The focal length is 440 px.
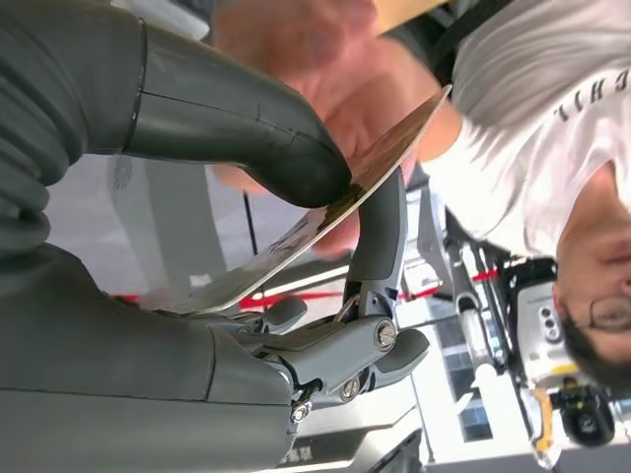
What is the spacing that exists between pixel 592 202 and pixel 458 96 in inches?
10.16

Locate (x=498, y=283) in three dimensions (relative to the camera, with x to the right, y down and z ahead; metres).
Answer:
(0.678, 0.173, 1.595)

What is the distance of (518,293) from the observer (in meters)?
1.534

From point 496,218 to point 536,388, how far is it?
1028 millimetres

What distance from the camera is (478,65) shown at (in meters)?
0.677

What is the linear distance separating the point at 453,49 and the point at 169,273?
30.79 inches

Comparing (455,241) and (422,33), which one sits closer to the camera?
(422,33)

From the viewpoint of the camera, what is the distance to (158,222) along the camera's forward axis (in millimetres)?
1098

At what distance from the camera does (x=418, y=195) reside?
10.690ft

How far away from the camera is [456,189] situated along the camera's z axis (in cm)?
64.6

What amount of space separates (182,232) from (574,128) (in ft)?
2.969

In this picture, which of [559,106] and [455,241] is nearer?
[559,106]

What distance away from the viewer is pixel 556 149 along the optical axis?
2.054ft

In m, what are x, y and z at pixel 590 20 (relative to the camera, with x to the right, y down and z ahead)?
(0.397, -0.313, 0.611)

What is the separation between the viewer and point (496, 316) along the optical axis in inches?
61.96

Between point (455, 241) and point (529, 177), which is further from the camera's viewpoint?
point (455, 241)

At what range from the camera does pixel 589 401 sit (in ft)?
4.484

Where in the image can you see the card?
(356, 181)
